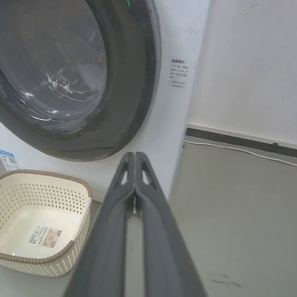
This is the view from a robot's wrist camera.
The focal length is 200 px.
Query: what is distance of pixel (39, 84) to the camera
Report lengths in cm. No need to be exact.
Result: It's roughly 50cm from the lens.
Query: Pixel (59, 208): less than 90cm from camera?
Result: Yes.
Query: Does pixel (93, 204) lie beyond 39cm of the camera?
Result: Yes.
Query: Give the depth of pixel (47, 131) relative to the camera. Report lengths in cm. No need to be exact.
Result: Its depth is about 46cm.
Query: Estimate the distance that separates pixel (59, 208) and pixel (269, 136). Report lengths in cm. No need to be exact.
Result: roughly 91cm
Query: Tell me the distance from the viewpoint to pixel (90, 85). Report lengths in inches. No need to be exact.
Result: Around 18in.
